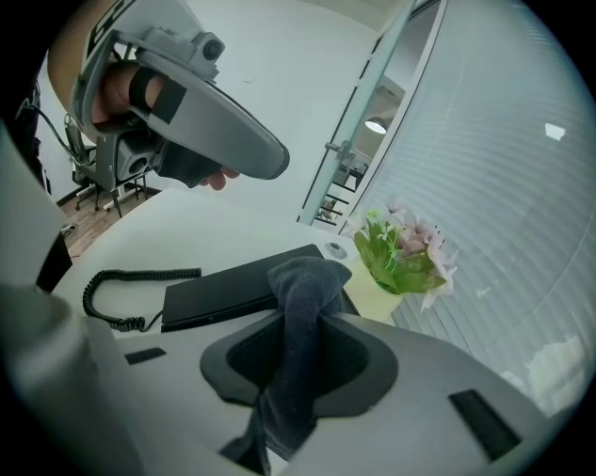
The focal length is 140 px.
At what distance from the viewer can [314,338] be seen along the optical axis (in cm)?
9.1

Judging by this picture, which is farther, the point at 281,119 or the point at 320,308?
the point at 281,119

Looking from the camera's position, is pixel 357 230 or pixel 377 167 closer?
pixel 357 230

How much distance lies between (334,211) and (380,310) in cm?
172.6

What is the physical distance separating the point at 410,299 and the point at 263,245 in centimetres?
34.3

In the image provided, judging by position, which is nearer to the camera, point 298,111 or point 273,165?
point 273,165

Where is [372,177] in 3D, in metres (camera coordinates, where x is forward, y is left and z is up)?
(0.460, -0.271, 0.222)

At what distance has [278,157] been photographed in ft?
0.232

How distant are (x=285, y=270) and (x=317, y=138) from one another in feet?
4.671

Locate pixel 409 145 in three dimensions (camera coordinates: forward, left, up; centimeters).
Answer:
(31.6, -33.4, 27.9)

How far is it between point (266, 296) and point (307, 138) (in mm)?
1427

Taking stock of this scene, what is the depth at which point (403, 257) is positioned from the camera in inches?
7.29

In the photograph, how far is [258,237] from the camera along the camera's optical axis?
1.002ft

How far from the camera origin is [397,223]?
0.683 feet

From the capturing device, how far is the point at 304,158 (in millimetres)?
1281

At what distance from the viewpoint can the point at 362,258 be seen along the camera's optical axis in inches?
9.27

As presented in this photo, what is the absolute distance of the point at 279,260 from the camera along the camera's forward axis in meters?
0.156

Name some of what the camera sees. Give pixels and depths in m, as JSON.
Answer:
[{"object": "black desk phone", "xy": [228, 288], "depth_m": 0.132}, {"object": "pale yellow pot", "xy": [372, 293], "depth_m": 0.198}, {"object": "dark grey cloth", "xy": [304, 279], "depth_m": 0.104}]
